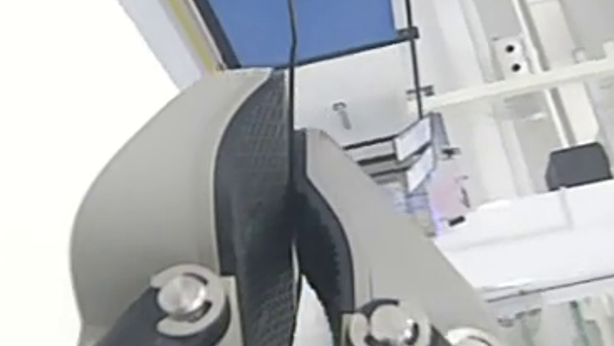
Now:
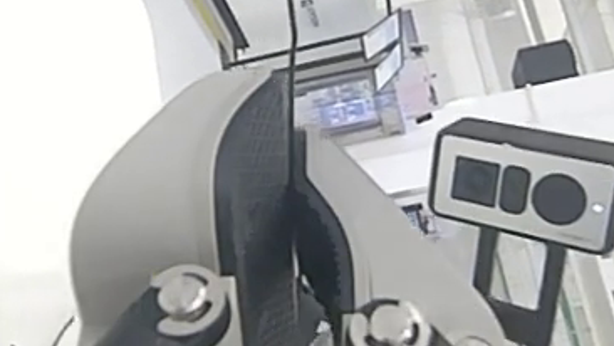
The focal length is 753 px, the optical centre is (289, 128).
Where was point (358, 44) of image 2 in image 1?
[390, 147]
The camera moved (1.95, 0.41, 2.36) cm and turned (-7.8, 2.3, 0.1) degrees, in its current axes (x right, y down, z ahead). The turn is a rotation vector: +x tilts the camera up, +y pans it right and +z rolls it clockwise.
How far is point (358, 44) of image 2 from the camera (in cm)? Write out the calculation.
Same point in image 1: (390, 147)
Lens distortion: small
Without the rotation = (390, 147) rotated by (7.8, -2.3, -0.1) degrees = (360, 44)
Shift in x = 360 - 358 = 2 px, too small to triangulate
Depth ≈ 363.0 cm
